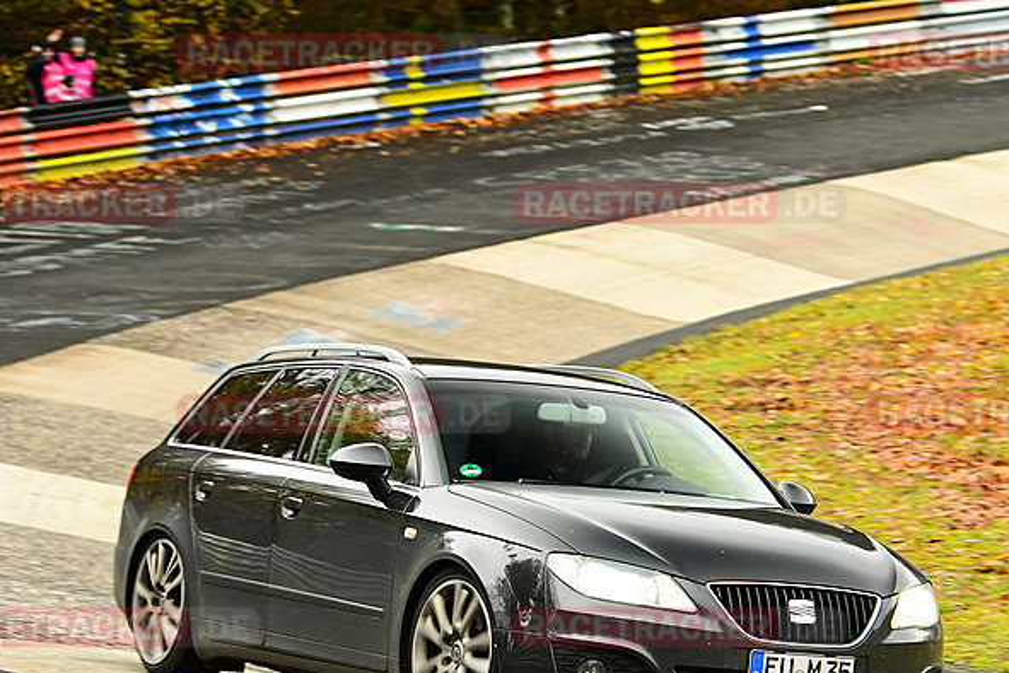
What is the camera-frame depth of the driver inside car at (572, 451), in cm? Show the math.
Opposite edges: (569, 419), (569, 483)
Physical span parallel to the image plane ≈ 27.5 cm
Apparent span = 483 - 419 = 64 px
Focal length ≈ 4200 px
Distance = focal length × physical span / apparent span = 4200 × 27.5 / 64 = 1804.7 cm
